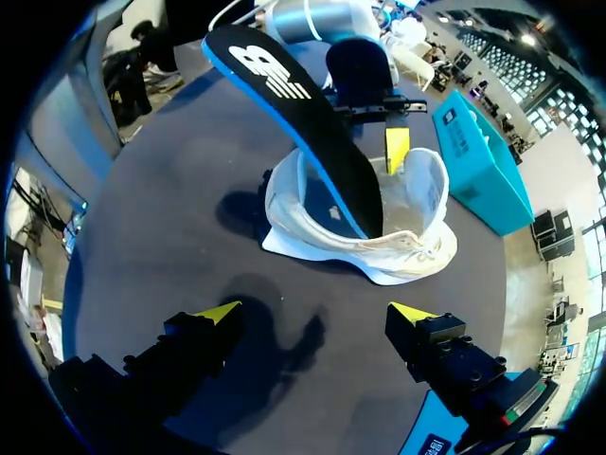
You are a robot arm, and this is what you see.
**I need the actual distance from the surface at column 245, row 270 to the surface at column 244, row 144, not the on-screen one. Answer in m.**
~0.187 m

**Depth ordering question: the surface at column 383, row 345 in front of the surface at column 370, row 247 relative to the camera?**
no

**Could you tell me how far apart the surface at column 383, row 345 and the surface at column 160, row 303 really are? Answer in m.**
~0.289 m

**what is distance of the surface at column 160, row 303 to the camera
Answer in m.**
~0.171 m

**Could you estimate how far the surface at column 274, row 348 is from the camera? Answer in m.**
~0.196 m

